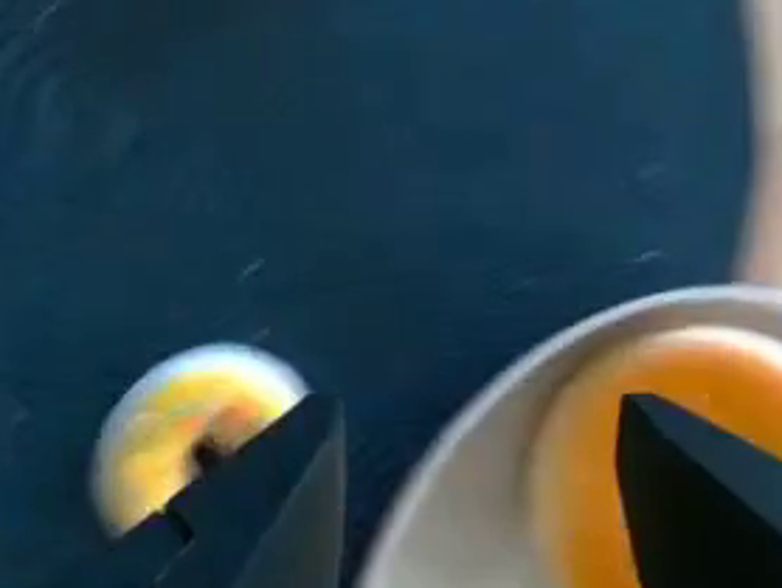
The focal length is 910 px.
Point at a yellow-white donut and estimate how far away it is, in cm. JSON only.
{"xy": [175, 434], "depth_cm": 19.6}
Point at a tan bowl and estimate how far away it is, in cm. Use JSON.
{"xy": [437, 538], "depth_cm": 21.4}
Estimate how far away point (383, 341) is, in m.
0.227
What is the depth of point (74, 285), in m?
0.200
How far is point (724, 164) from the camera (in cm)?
26.1
